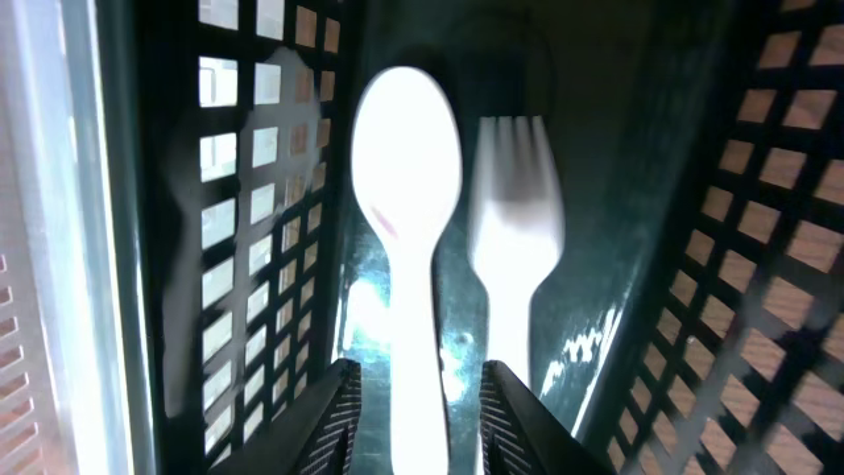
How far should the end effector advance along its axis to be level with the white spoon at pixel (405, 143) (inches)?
Around 1.8 inches.
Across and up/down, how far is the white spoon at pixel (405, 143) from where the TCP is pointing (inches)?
0.1 inches left and 1.8 inches up.
